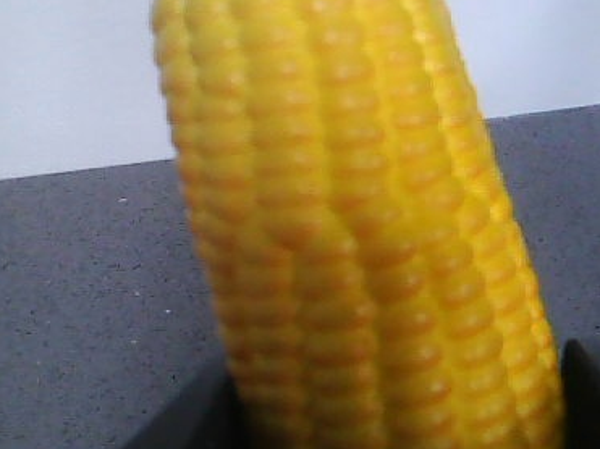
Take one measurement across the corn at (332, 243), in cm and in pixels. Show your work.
Physical size ≈ 3.9 cm
Opposite edges: (208, 274), (508, 201)
Apparent size = √((508 − 208)² + (274 − 201)²) = 309 px
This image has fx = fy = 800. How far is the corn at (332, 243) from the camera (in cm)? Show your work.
Depth = focal length × physical size / apparent size = 800 × 3.9 / 309 = 10.1 cm
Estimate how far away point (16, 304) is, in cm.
50.3
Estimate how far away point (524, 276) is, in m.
0.105
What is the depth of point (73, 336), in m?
0.491
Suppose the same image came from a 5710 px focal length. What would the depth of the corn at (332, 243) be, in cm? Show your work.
Depth = focal length × physical size / apparent size = 5710 × 3.9 / 309 = 72.1 cm
